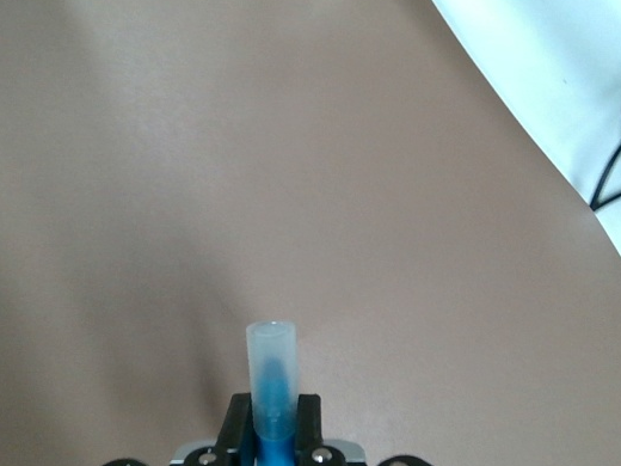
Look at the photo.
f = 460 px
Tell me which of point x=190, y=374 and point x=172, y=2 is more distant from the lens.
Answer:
point x=172, y=2
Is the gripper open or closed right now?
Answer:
The gripper looks partly open, with its black fingers on either side of a blue cylinder.
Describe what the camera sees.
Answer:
Most of the view is a plain, slightly shiny brownish-beige surface with soft shadows on the left. At the bottom, black gripper parts with metal screws sit around an upright cylinder that is translucent at the top and blue lower down. A pale bluish-white area with a black cable-like line fills the upper right corner.
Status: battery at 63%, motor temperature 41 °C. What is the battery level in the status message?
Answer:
63%
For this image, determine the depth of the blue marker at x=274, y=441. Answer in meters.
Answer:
0.140 meters
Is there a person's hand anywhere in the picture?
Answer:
No, none is visible.
